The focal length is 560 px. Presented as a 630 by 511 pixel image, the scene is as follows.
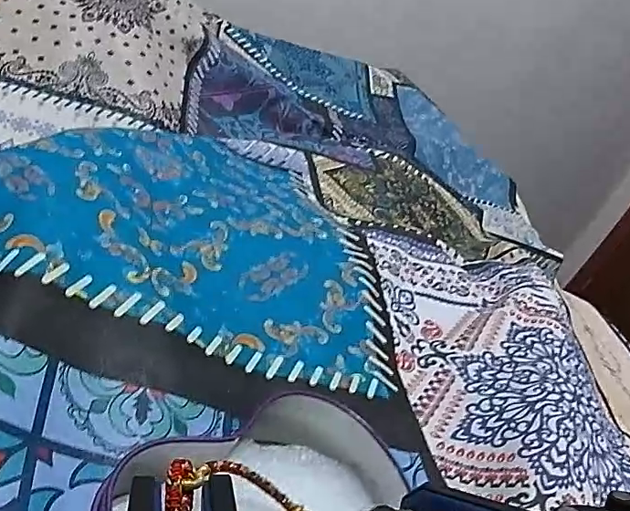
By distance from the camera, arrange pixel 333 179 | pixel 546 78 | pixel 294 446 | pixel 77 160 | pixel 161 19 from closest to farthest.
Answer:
pixel 294 446
pixel 77 160
pixel 333 179
pixel 161 19
pixel 546 78

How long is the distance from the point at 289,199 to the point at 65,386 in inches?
9.78

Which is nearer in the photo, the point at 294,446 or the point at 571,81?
the point at 294,446

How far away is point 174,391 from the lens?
189mm

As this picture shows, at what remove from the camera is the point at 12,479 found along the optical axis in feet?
0.426

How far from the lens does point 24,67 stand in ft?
1.457

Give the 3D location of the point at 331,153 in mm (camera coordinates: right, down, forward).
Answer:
(18, -95, 520)

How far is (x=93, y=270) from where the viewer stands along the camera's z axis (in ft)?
0.657

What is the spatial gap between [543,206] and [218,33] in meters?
1.772

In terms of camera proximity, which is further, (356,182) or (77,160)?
(356,182)

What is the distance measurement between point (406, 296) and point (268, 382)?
0.134 metres

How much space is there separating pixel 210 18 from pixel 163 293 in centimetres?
52.8

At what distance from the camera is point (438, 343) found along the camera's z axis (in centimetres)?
31.0

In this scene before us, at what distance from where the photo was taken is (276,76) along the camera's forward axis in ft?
2.371

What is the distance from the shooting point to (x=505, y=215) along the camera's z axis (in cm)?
77.8

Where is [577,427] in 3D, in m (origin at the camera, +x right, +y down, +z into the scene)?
(0.130, 0.074, 0.240)

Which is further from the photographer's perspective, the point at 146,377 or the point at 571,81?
the point at 571,81

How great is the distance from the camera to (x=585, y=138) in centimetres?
191.5

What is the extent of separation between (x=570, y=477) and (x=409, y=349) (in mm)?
115

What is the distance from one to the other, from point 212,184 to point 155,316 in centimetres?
12.9

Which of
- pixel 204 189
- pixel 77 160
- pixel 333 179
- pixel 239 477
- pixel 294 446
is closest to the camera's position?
pixel 239 477

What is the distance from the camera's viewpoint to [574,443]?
0.230 metres

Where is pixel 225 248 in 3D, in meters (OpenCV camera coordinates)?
(-0.044, -0.004, 0.272)
